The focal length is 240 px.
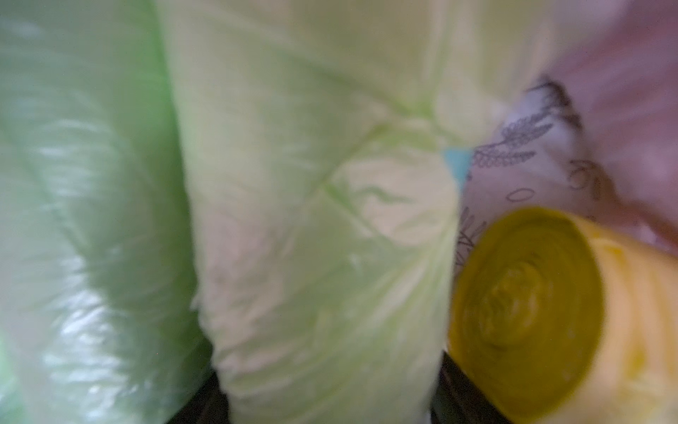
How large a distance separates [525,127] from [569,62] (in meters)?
0.016

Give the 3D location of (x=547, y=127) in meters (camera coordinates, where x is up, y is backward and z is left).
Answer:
(0.021, -0.068, -0.061)

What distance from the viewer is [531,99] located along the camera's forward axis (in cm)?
6.7

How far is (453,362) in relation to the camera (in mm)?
73

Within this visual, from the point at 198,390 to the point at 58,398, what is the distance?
0.104 ft

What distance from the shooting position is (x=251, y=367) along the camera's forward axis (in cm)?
5.8

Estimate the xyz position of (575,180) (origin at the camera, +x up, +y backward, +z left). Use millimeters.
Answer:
(8, -72, -73)

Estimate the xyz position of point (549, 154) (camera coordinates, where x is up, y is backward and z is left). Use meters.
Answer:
(0.015, -0.071, -0.064)

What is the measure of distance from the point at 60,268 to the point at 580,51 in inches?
5.37

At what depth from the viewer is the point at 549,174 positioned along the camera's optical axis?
0.072 m

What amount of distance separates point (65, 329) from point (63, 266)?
15 millimetres

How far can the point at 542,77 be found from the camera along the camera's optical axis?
0.212 feet

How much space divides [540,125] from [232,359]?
104 mm

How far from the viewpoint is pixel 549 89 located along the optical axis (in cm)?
6.5

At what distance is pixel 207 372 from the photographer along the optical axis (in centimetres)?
7.5

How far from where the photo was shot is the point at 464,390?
0.211 ft

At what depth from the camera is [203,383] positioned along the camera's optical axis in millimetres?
70
